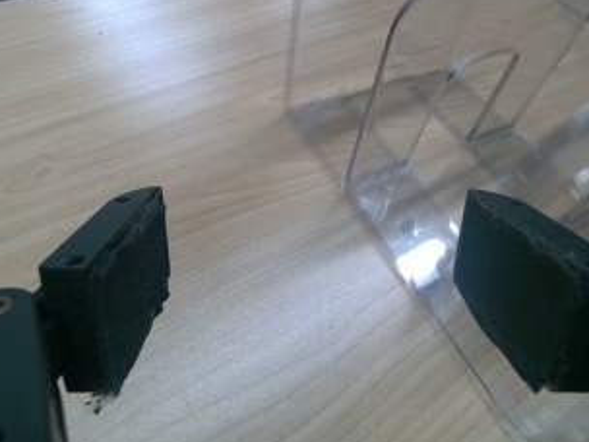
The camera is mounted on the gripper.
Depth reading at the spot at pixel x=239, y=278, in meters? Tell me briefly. About 0.222 meters.
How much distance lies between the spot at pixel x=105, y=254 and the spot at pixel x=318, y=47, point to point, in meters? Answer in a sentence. That's roughly 0.308 meters.
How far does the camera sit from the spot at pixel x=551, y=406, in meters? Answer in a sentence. Its depth is about 0.199 meters.
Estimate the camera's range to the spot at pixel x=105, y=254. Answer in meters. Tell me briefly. Approximately 0.076 meters.
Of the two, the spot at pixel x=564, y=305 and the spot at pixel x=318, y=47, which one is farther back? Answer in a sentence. The spot at pixel x=318, y=47 is further away.
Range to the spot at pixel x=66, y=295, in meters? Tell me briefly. About 0.070 meters from the camera.
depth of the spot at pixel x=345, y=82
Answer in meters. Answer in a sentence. Its depth is about 0.319 meters.
